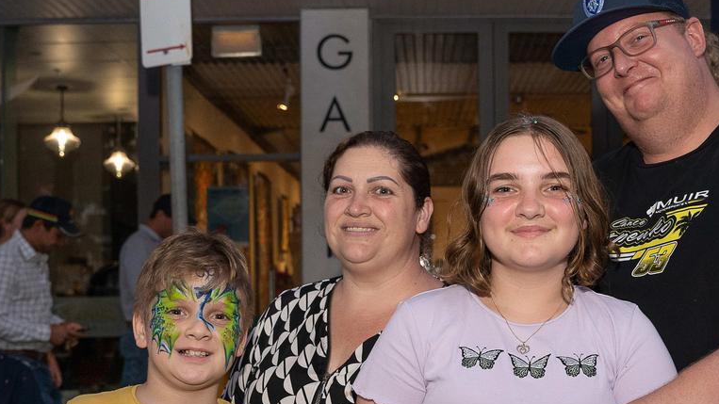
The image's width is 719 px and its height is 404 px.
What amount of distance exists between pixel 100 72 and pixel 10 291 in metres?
2.70

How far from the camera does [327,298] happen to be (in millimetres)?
2440

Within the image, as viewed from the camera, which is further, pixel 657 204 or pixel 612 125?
pixel 612 125

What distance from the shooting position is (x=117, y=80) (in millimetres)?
7873

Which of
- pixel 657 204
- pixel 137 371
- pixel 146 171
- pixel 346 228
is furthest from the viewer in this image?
pixel 146 171

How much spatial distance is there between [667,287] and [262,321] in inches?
46.1

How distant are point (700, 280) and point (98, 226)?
6.75 meters

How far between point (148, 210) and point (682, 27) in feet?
20.1

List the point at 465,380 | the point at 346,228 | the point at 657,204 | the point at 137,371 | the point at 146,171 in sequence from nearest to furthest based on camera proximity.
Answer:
the point at 465,380 → the point at 657,204 → the point at 346,228 → the point at 137,371 → the point at 146,171

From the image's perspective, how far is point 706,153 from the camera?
1.92 metres

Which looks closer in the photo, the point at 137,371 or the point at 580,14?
the point at 580,14

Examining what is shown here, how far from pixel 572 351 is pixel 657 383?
6.7 inches

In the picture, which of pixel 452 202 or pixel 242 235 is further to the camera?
pixel 242 235

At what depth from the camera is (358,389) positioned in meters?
1.73

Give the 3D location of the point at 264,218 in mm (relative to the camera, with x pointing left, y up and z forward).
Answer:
(809, -149, 7622)

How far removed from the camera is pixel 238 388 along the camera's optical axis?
2.45 metres

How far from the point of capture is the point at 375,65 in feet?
24.4

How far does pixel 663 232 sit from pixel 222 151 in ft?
20.0

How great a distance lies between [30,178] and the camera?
26.2ft

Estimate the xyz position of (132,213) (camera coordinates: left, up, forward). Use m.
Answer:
(1.93, -0.10, 7.72)

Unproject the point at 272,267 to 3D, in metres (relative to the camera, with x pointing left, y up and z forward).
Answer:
(0.74, -0.57, 7.66)

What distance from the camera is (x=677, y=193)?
76.0 inches

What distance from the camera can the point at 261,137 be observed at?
7.60 meters
